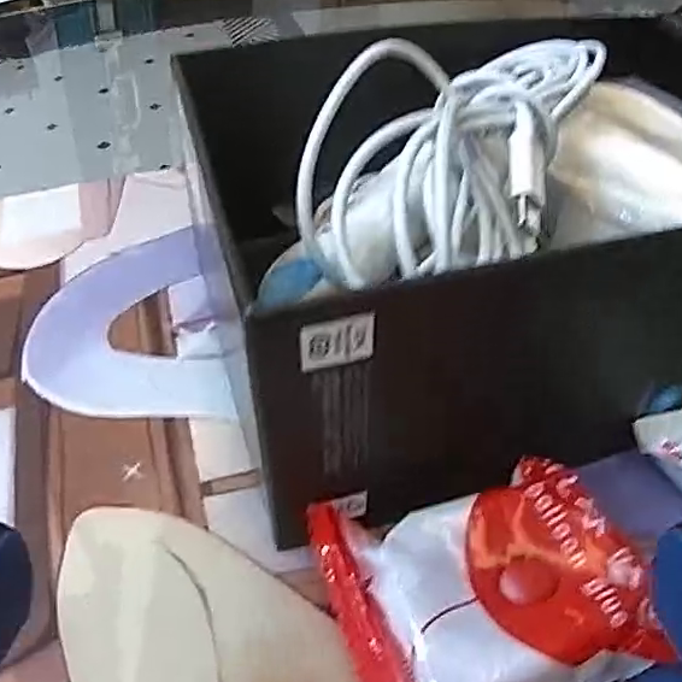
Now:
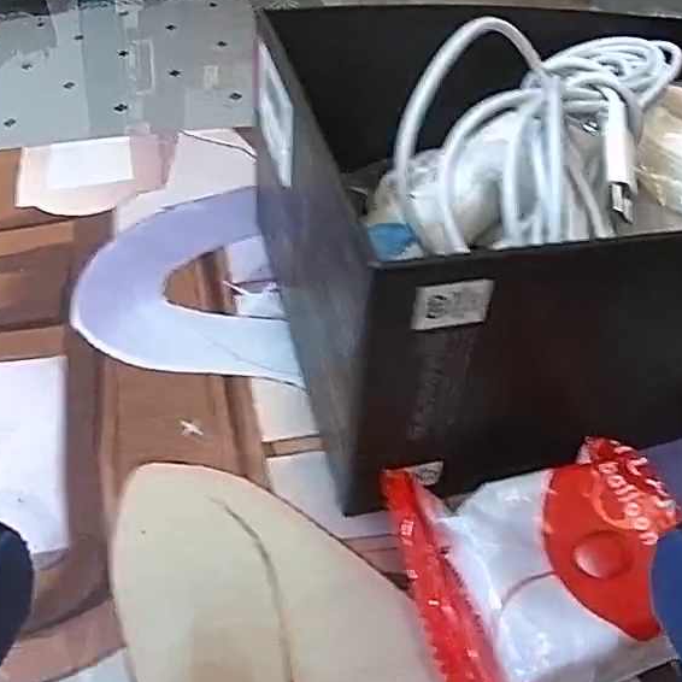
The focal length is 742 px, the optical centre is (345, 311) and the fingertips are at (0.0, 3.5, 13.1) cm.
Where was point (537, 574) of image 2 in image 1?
[457, 604]
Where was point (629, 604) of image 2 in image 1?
[558, 628]
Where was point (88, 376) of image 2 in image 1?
[36, 426]
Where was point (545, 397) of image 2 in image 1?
[472, 419]
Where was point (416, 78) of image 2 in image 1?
[316, 110]
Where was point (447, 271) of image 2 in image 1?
[327, 310]
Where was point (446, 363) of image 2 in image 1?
[346, 398]
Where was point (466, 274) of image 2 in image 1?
[348, 310]
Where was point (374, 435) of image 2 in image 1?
[288, 473]
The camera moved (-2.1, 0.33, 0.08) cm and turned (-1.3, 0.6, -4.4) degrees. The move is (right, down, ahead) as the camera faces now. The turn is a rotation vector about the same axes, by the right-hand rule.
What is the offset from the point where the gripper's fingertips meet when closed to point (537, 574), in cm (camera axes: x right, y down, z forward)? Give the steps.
Same point in image 1: (457, 604)
Lens distortion: too large to triangulate
Depth by eye ≈ 13.2 cm
Right of the camera ≈ 3.7 cm
Down from the camera ≈ 5.0 cm
From the fingertips = (right, down, depth) - fingertips = (3.7, 5.0, 13.2) - (0.0, 3.5, 13.1) = (3.7, 1.5, 0.1) cm
Is that point where the fingertips would close? maybe
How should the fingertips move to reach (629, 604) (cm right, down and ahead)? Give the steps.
Same point in image 1: (558, 628)
Lens distortion: too large to triangulate
Depth by eye ≈ 12.6 cm
Right of the camera ≈ 5.4 cm
Down from the camera ≈ 5.6 cm
From the fingertips = (right, down, depth) - fingertips = (5.4, 5.6, 12.6) - (0.0, 3.5, 13.1) = (5.4, 2.1, -0.5) cm
Is that point where the fingertips would close? no
